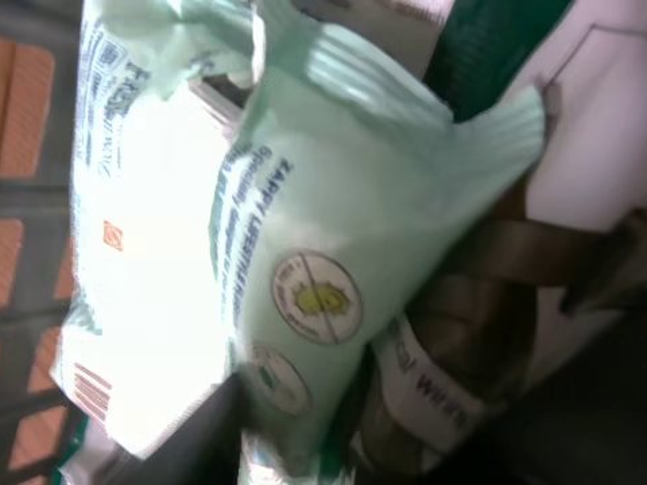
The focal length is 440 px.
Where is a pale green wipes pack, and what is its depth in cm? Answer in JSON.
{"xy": [359, 182], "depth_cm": 7.1}
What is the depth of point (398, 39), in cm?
8.9
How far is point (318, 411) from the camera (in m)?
0.079
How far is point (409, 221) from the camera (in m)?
0.069
